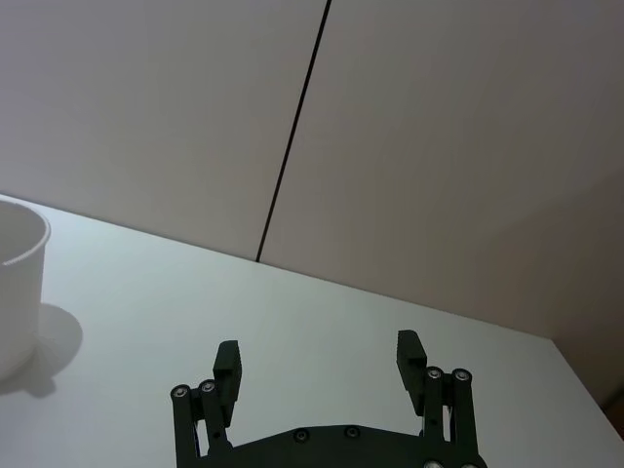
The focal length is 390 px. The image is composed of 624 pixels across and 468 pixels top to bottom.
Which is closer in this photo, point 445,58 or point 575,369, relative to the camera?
point 445,58

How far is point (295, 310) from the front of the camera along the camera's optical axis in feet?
1.414

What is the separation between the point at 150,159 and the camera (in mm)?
424

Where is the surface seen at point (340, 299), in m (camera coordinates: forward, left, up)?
(0.468, -0.038, -0.080)

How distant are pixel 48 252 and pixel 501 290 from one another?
1.723 ft

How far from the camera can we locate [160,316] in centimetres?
37.3

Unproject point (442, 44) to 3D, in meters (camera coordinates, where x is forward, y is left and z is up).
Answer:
(0.343, -0.119, 0.171)

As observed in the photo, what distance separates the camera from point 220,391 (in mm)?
145

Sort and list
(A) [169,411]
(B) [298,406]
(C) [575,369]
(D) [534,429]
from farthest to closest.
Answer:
(C) [575,369], (D) [534,429], (B) [298,406], (A) [169,411]

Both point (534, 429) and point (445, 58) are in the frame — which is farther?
point (534, 429)

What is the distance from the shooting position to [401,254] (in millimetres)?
464

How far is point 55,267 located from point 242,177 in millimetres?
212

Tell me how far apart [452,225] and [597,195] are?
149 mm

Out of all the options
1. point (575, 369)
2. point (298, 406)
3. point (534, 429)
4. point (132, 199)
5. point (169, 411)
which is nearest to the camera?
point (169, 411)

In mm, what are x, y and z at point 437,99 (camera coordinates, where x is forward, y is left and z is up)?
(368, -123, 130)

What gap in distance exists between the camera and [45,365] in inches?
11.84

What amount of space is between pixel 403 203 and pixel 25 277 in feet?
1.135

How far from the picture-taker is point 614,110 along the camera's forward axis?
358mm

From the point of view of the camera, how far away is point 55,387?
290 millimetres

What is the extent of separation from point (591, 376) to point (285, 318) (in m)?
0.458

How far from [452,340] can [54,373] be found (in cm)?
41.0

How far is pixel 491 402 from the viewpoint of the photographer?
40.4 centimetres

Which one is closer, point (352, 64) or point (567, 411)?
point (352, 64)
